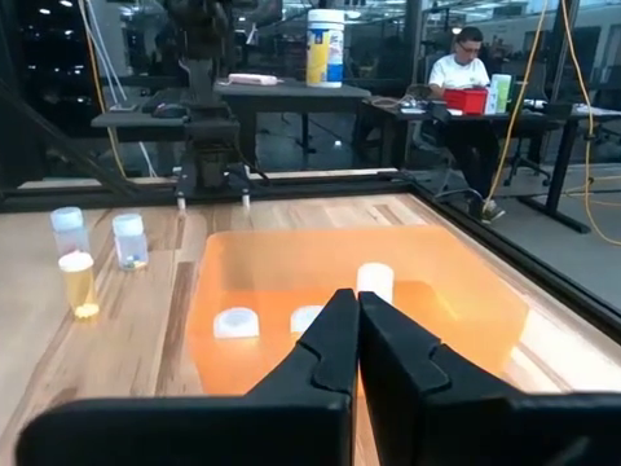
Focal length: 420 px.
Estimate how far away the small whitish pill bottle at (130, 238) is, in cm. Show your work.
Actual size: about 6.6 cm
Endpoints: (127, 214), (134, 268)
Size in the image = sqrt((134 - 127)^2 + (268 - 214)^2) = 54 px
Distance = focal length * actual size / size in the image = 420 * 6.6 / 54 = 51.3 cm
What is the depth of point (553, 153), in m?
3.678
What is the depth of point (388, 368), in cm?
7.2
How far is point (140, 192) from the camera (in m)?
0.717
